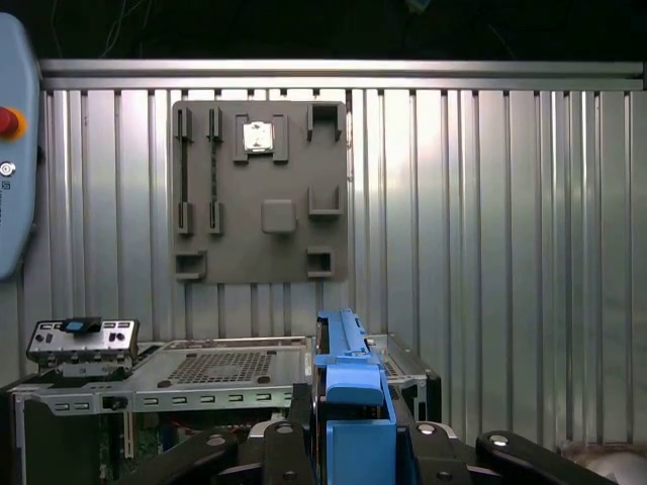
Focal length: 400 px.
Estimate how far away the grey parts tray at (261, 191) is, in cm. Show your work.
Real span ≈ 21.6 cm
Edge pixels: (259, 101), (259, 282)
Apparent span = 282 - 101 = 181 px
Distance from the camera = focal length * real span / apparent span = 400 * 21.6 / 181 = 47.7 cm
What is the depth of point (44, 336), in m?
0.349
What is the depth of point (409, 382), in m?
0.324
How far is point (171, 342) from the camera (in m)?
0.466
